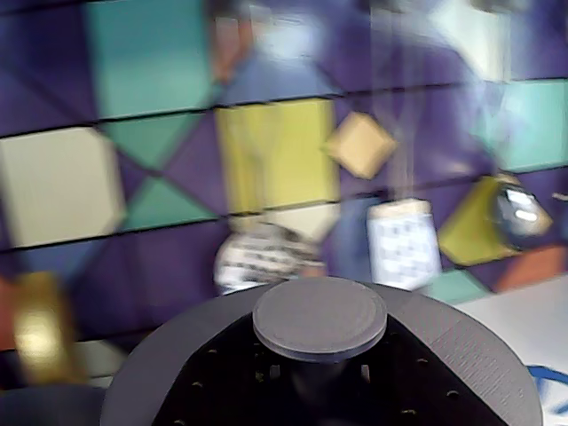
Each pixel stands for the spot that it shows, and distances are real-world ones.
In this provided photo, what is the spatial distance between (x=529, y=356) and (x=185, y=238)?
207mm

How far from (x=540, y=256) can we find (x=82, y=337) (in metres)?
0.306

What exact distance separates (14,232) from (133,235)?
0.204ft

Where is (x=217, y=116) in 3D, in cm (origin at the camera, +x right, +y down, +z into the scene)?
(-4.6, -4.9, 30.8)

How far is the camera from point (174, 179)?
31.3cm

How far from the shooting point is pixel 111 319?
32.8 cm

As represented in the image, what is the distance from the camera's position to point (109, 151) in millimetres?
298

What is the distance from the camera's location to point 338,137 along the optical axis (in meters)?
0.329

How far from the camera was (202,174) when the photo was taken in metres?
0.316

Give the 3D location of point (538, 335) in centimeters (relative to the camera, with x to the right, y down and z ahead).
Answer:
(14.2, 7.7, 34.4)

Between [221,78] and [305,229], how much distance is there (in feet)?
0.327

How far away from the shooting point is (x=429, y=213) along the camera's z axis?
0.359 meters

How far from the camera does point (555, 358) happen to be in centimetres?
32.0

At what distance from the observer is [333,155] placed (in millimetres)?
332

